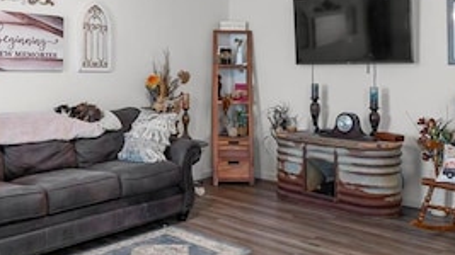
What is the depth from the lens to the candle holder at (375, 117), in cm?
466.8
